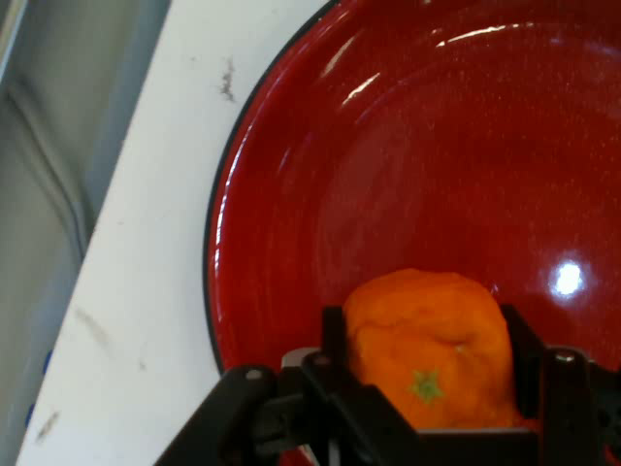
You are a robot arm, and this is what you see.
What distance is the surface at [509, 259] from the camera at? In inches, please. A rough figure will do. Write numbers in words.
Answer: Nine inches
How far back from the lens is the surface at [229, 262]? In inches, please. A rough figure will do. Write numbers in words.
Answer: Ten inches
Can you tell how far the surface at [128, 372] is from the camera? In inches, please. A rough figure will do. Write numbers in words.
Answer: Eleven inches
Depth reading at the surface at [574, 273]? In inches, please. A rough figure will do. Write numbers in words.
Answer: Nine inches
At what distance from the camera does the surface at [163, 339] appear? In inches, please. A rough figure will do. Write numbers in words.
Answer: Eleven inches
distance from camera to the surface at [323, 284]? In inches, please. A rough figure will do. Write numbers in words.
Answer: Ten inches
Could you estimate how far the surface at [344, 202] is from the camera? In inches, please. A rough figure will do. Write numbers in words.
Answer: Ten inches
